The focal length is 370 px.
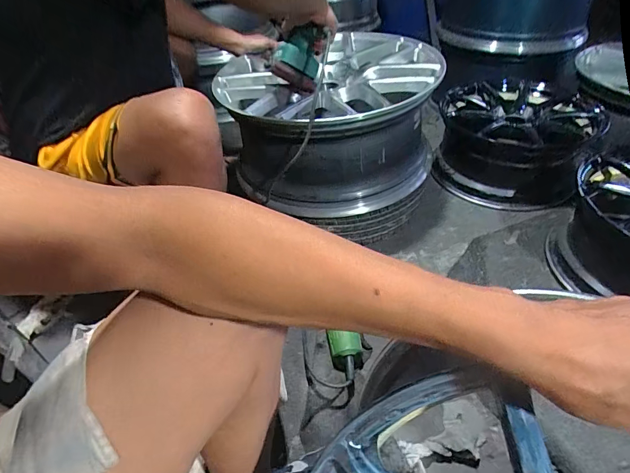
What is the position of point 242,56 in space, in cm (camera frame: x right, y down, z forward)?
(-21.5, -53.2, 109.8)

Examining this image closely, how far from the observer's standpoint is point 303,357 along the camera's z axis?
2.443 ft

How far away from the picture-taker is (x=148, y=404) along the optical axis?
0.892ft

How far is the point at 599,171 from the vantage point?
857mm

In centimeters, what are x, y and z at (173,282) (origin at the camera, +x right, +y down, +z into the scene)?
(-8.8, 2.9, 23.0)

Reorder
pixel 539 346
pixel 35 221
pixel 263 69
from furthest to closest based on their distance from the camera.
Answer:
pixel 263 69, pixel 539 346, pixel 35 221

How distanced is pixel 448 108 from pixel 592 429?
89.6 cm

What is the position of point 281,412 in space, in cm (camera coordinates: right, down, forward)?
(-5.9, 31.3, 66.2)

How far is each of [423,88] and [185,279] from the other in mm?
718

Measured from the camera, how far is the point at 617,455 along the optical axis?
0.578 m

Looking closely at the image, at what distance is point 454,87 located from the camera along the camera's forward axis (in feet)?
3.793

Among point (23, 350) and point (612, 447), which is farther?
point (612, 447)

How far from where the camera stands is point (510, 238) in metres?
0.939

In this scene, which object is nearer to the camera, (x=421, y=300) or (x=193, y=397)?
(x=421, y=300)

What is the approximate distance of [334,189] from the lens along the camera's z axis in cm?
84.4

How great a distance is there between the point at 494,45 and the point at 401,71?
664mm

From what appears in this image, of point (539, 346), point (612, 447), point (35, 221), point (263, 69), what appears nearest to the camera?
point (35, 221)

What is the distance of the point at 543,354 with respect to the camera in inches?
7.72

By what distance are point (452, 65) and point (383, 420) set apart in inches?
50.69

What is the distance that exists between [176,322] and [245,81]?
2.546 feet

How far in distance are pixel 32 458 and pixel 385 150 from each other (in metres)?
0.742

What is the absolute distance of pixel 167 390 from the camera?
0.890 feet

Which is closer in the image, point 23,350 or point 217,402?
point 217,402
